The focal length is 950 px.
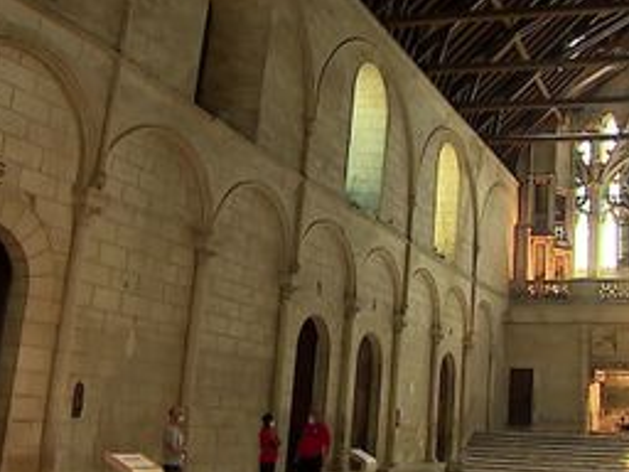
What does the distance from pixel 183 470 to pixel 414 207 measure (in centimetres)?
864

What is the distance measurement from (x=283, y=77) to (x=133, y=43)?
3598mm

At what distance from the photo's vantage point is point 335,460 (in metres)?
15.3

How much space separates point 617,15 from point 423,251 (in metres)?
8.94

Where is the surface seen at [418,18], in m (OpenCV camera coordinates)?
(1.93, -4.01, 17.26)

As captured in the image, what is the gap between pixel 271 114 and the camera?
1361 cm

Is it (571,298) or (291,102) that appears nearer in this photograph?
(291,102)

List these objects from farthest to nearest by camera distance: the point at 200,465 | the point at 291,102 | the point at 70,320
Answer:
the point at 291,102
the point at 200,465
the point at 70,320

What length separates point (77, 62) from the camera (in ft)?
32.1

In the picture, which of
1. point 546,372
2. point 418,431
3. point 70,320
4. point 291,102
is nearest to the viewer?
point 70,320

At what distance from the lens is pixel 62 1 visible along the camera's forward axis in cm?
972

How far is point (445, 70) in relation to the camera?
19.1m

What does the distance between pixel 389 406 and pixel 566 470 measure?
5.69 metres

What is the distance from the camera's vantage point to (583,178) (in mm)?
27167

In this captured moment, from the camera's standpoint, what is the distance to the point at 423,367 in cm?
1950

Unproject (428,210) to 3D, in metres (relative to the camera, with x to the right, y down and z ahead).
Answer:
(2.41, -0.55, 19.76)

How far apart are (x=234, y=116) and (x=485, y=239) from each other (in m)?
12.1

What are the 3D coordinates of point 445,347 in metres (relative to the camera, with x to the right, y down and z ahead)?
(2.92, 2.47, 20.86)

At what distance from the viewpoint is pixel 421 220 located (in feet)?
63.1

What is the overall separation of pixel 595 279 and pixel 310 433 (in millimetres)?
15200

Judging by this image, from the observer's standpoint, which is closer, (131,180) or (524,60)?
(131,180)

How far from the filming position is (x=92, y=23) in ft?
33.1

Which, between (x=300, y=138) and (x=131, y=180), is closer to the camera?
(x=131, y=180)
